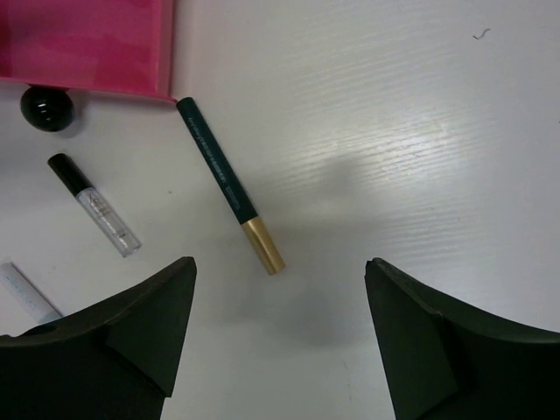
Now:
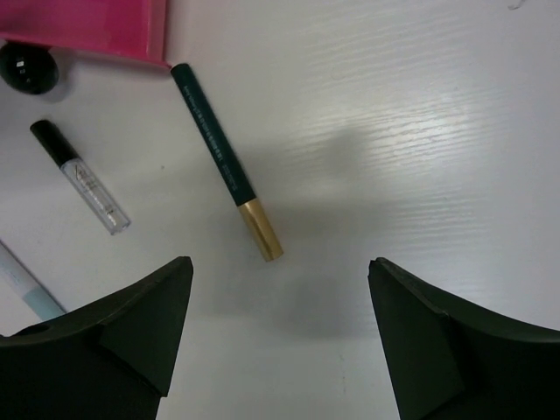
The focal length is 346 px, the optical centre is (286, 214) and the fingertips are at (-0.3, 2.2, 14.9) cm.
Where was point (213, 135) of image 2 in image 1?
[217, 160]
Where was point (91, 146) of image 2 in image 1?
[103, 176]
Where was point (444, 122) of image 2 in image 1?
[426, 139]
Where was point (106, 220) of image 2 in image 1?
[118, 244]
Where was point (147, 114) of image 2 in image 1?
[155, 144]
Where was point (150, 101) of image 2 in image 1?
[158, 132]
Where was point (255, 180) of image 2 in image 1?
[256, 199]
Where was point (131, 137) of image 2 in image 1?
[141, 166]
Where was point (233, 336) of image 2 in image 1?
[240, 347]
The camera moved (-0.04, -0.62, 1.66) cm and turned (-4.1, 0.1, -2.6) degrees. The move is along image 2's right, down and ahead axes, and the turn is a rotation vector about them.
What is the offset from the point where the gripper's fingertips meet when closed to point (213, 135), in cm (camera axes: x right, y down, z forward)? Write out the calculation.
In image 1: (217, 160)
Lens distortion: small
Without the rotation = (217, 160) rotated by (4.1, -0.1, 2.6) degrees = (219, 131)
Parallax in x = 219 - 213 = 6 px, too small to triangulate
Depth ≈ 20.8 cm
Right of the camera = (x - centre x) · depth / focal length = (213 - 286) · 20.8 / 346 = -4.4 cm
Down from the camera = (y - centre y) · depth / focal length = (135 - 214) · 20.8 / 346 = -4.7 cm
Offset = (right, down, depth) - fingertips = (-4.4, -4.7, 20.8) - (-0.3, 2.2, 14.9) = (-4.1, -6.9, 5.9) cm
Between the fingers? no
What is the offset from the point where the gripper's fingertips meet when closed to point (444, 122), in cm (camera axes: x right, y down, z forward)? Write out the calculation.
In image 1: (426, 139)
Lens distortion: small, but there's too little parallax to triangulate reliably
Depth ≈ 19.3 cm
Right of the camera = (x - centre x) · depth / focal length = (444 - 286) · 19.3 / 346 = 8.8 cm
Down from the camera = (y - centre y) · depth / focal length = (122 - 214) · 19.3 / 346 = -5.1 cm
Offset = (right, down, depth) - fingertips = (8.8, -5.1, 19.3) - (-0.3, 2.2, 14.9) = (9.1, -7.3, 4.4) cm
Between the fingers? no
